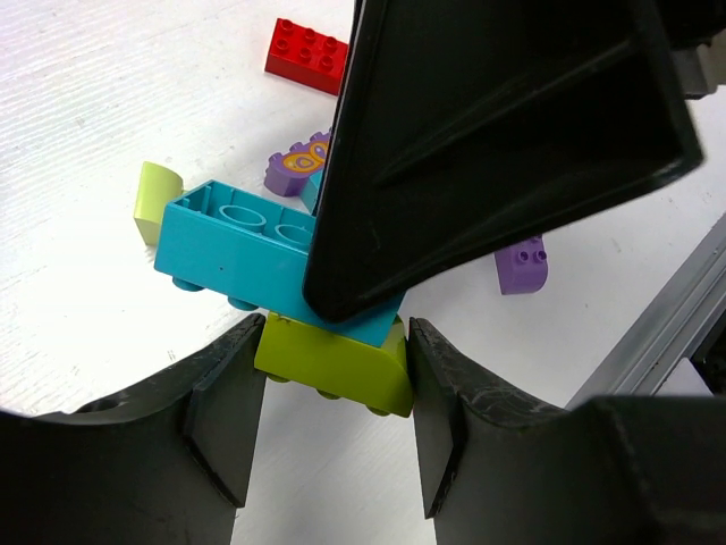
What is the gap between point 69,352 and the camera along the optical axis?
0.241 meters

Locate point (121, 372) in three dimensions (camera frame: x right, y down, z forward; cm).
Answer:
(-13.0, 5.4, 24.7)

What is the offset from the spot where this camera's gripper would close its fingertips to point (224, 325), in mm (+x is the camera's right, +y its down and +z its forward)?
(-74, 13, 120)

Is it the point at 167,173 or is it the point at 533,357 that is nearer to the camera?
the point at 167,173

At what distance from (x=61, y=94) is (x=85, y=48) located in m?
0.036

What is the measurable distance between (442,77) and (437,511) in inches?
3.46

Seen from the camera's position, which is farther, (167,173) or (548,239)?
(548,239)

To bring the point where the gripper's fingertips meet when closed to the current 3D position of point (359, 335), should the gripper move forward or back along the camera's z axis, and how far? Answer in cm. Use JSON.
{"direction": "back", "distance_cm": 3.1}

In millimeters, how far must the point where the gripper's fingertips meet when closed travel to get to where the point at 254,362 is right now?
36

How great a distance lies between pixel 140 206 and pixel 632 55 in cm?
21.8

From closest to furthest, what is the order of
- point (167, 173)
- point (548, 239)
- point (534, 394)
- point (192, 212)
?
point (192, 212) → point (167, 173) → point (534, 394) → point (548, 239)

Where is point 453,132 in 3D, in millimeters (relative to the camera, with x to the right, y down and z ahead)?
(19, -27, 83)

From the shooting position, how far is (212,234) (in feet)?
0.362

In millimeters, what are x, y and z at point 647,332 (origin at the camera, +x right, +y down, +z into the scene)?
(250, 47, 377)

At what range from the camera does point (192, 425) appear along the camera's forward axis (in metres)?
0.078

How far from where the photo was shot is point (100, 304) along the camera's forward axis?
250 mm

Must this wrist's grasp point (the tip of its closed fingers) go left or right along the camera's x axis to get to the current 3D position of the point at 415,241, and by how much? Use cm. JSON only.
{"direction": "right", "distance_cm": 1.8}

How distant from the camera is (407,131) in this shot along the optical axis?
8.5 cm

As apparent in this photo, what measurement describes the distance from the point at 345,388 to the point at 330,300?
3.4 cm

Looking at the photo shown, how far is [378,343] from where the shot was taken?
0.120 metres

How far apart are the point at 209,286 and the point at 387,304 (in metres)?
0.046

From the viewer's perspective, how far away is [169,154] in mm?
281

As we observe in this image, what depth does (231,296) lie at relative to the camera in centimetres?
11.6

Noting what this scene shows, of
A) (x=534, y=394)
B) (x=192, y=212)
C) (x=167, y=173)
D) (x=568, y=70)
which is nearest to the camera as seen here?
(x=568, y=70)

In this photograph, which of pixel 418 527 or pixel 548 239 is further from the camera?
pixel 548 239

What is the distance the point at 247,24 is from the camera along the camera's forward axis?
319 mm

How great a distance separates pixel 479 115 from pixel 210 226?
0.067 meters
